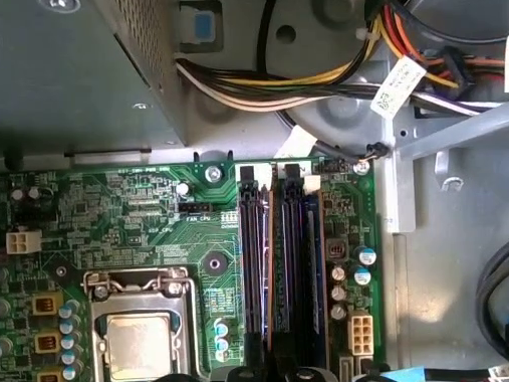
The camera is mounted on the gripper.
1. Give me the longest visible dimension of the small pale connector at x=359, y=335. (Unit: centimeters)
around 2.1 cm
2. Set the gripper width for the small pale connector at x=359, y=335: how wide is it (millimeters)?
12 mm wide.
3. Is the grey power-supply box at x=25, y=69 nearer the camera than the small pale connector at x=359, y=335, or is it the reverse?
Should be the grey power-supply box.
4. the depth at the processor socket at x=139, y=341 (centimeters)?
19.0 cm.
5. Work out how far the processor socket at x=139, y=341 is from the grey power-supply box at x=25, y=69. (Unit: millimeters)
134 mm
